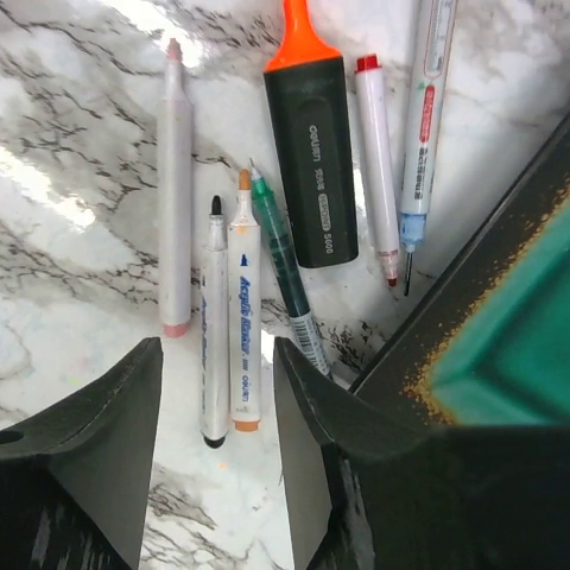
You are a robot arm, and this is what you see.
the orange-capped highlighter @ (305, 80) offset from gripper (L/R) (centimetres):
3.0 right
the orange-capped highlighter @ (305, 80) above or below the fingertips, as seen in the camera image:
above
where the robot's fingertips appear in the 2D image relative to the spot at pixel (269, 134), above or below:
below
